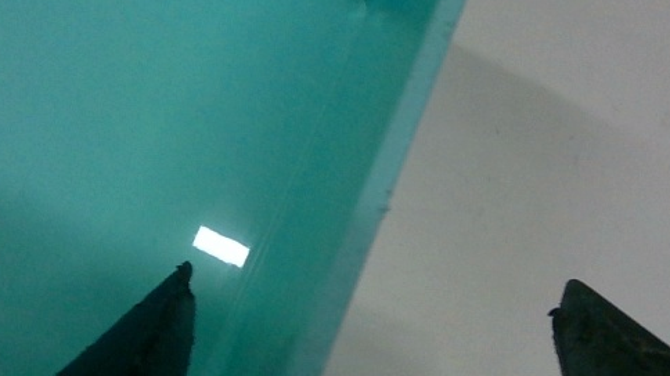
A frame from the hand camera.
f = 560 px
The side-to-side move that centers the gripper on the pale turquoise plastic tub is 0.055 m left.
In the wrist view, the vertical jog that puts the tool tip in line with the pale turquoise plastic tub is 0.021 m up.
